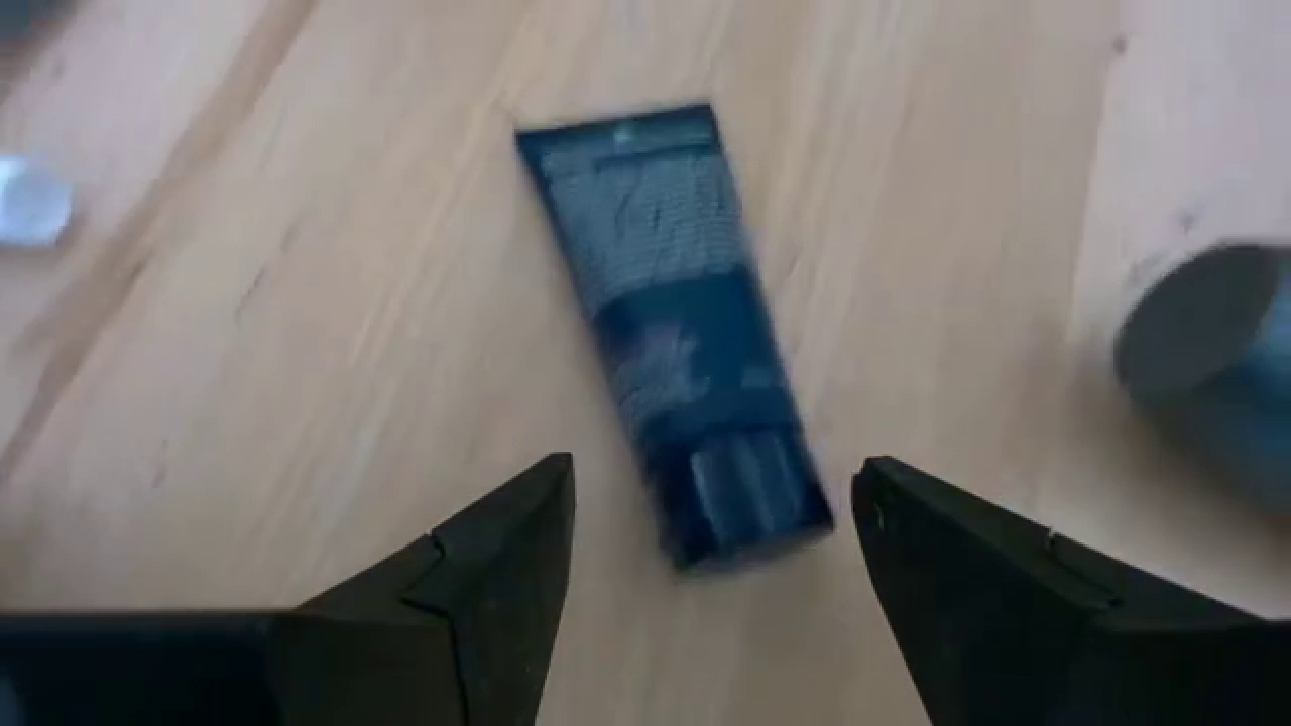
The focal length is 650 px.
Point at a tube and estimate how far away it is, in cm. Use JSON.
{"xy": [670, 333], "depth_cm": 11.1}
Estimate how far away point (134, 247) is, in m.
0.131
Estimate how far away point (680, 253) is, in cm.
11.8
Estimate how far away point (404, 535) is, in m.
0.118
